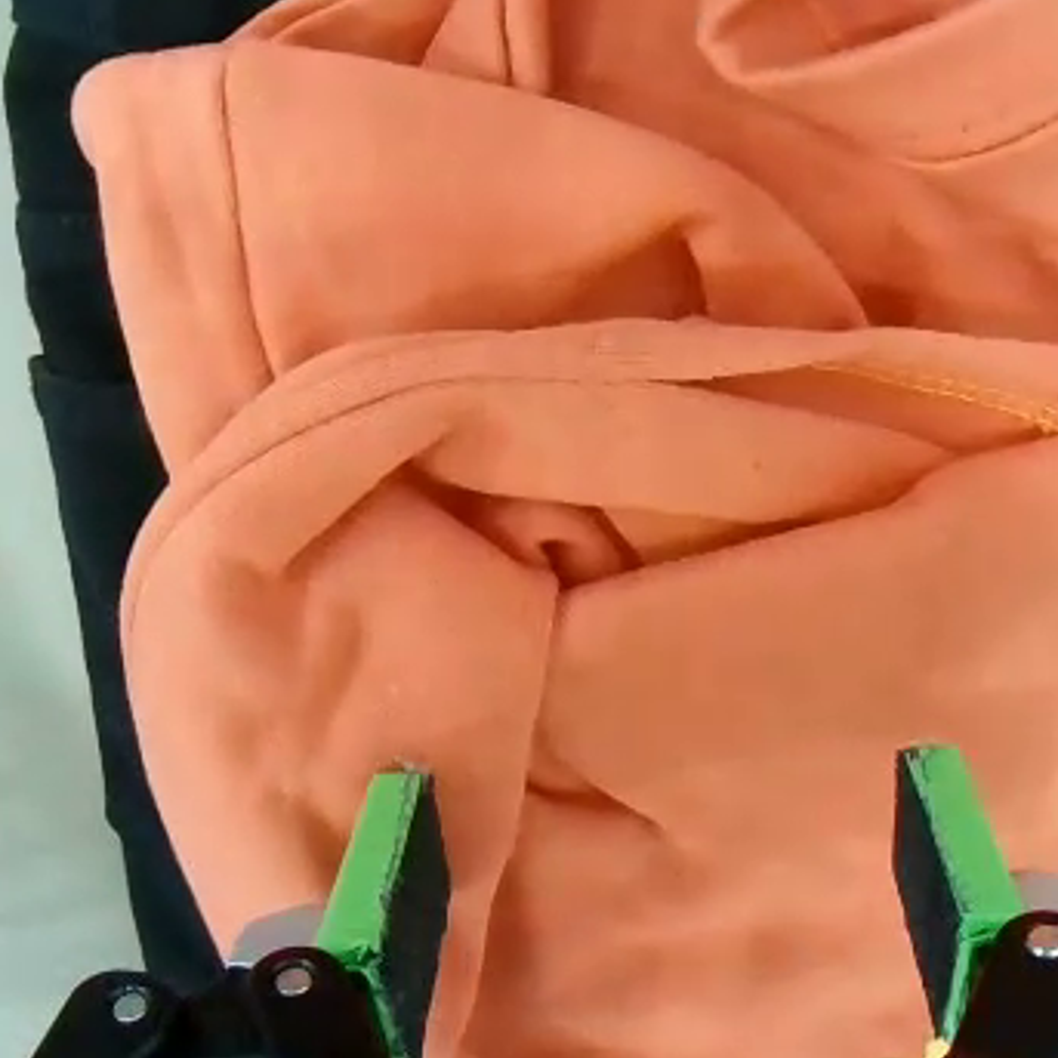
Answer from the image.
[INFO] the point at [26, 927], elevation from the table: 0 mm
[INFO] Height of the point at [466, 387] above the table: 77 mm
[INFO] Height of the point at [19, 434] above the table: 0 mm
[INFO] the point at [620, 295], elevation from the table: 65 mm
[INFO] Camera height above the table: 220 mm
